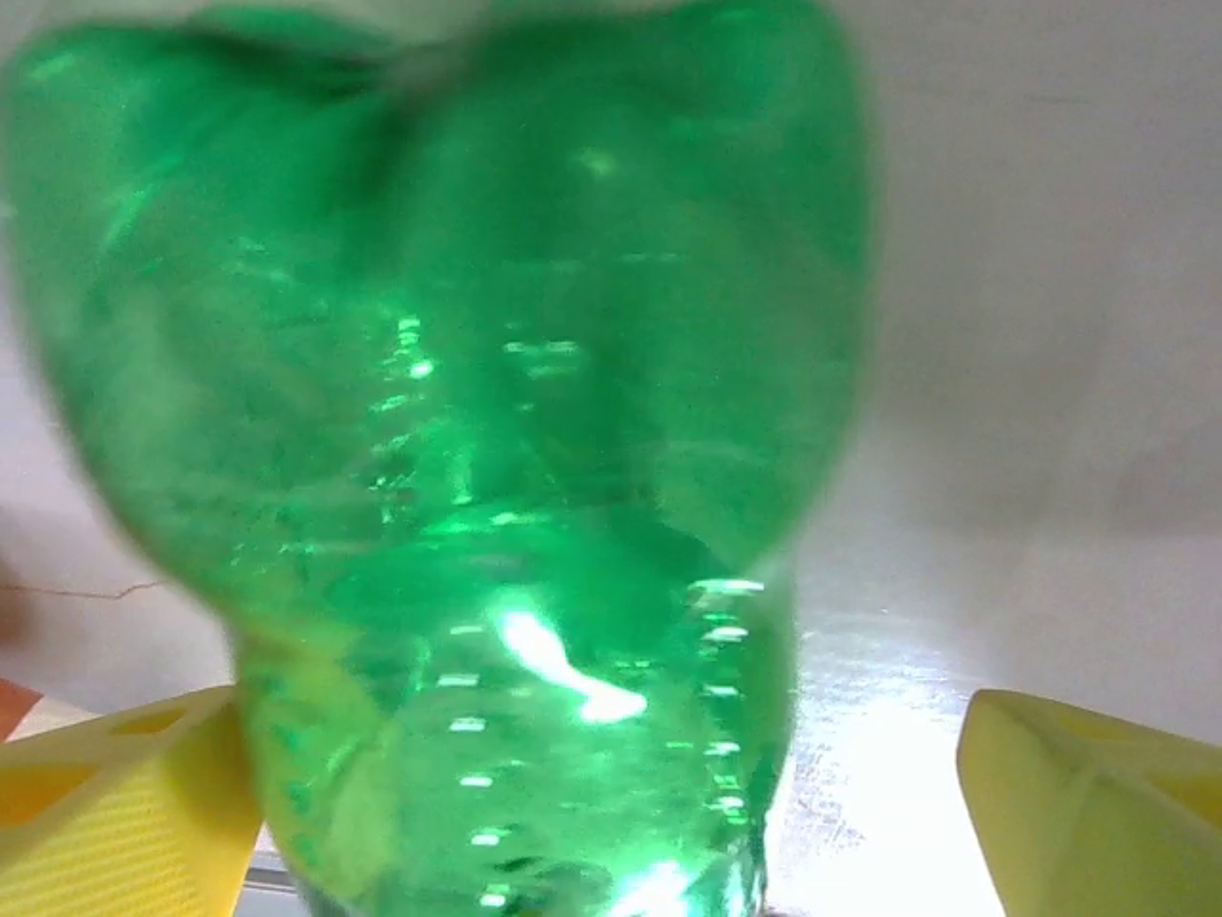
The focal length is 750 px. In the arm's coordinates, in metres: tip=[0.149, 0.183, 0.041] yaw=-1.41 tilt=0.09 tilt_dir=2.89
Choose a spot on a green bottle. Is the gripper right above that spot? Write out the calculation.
Green bottle: at (451, 348)
Going straight down, the gripper lands at: (618, 726)
Offset right in the image ≈ -0.016 m
Offset up in the image ≈ 0.050 m
Image right, in the arm's axes = (cos(yaw), sin(yaw)) = (cos(-1.41), sin(-1.41)) = (0.160, -0.987)
Image up, in the arm's axes = (-sin(yaw), cos(yaw)) = (0.987, 0.160)
Move = offset right × image right + offset up × image up = -0.016 × (0.160, -0.987) + 0.050 × (0.987, 0.160) = (0.047, 0.024) m
Goal = tip + move = (0.149, 0.183) + (0.047, 0.024) = (0.196, 0.207) m
Distance to move = √(0.047² + 0.024²) = 0.053 m
Lined up (within 0.02 m)? 0.053 ≥ 0.02, so no
